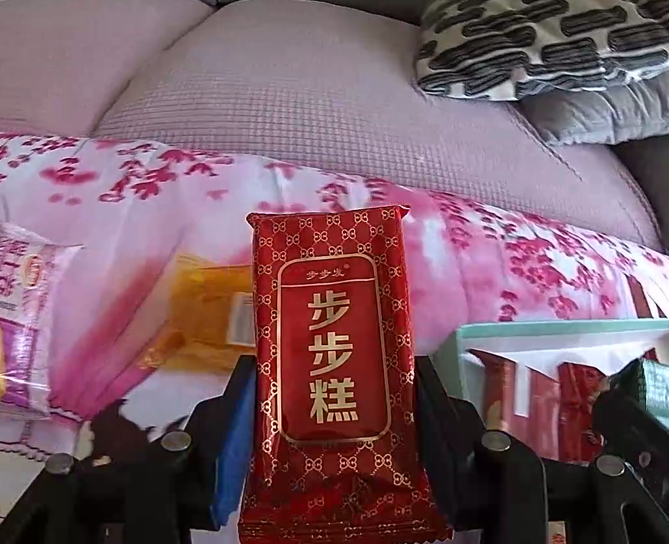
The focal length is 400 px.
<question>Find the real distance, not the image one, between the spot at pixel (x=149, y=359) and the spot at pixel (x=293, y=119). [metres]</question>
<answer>0.251 metres</answer>
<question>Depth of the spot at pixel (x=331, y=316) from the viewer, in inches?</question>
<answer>4.5 inches</answer>
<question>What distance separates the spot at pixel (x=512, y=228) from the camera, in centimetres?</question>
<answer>31.4 centimetres</answer>
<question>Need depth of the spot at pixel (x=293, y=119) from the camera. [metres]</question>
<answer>0.346 metres</answer>
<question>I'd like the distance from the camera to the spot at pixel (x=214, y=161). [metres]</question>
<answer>0.285 metres</answer>
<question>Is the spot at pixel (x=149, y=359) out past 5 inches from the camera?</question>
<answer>yes</answer>
